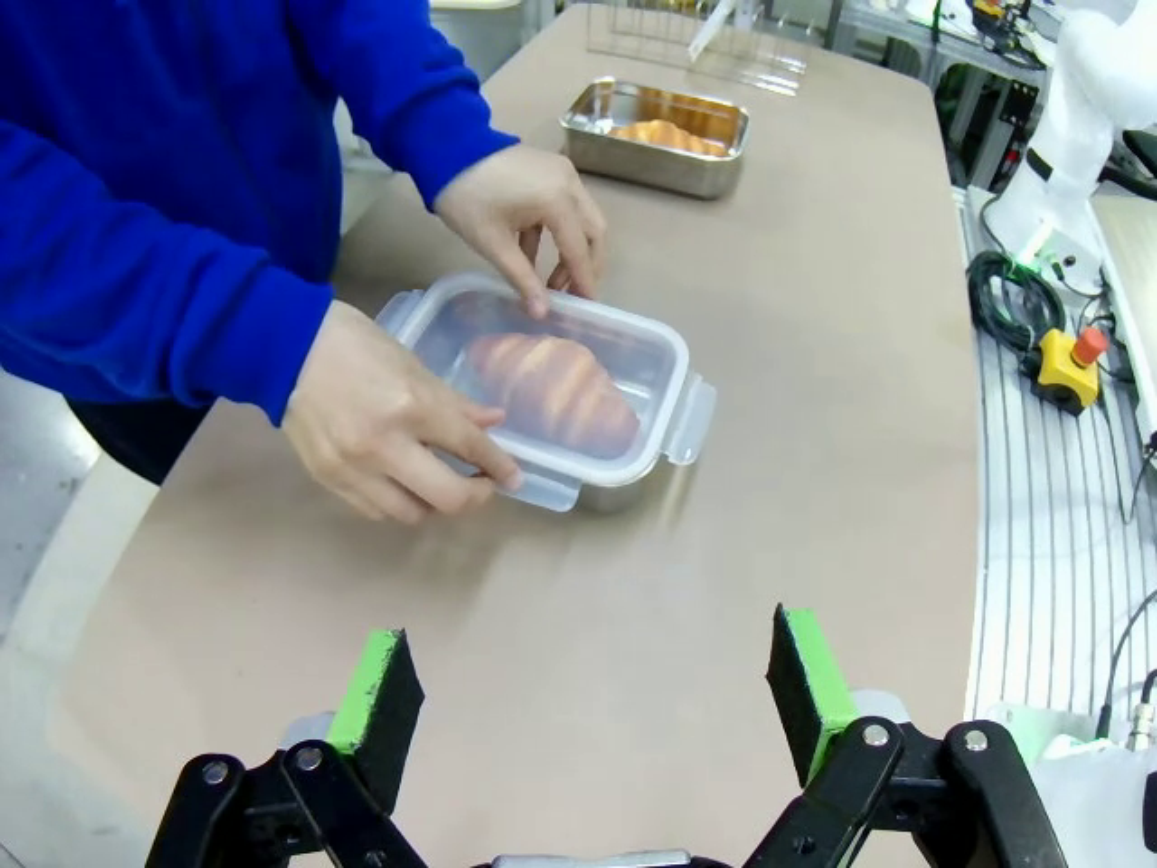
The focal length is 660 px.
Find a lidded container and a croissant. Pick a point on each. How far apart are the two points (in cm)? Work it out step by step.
Lidded container: pixel (615, 478), depth ≈ 38.4 cm
Croissant: pixel (552, 384), depth ≈ 43.4 cm
Difference across the image ≈ 7.1 cm
Depth difference = 43.4 - 38.4 = 5.0 cm
Distance = √(difference across the image² + depth difference²) = √(7.1² + 5.0²) = 8.7 cm
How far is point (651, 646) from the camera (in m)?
0.39
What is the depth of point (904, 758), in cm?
9.0
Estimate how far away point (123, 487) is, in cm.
144.5
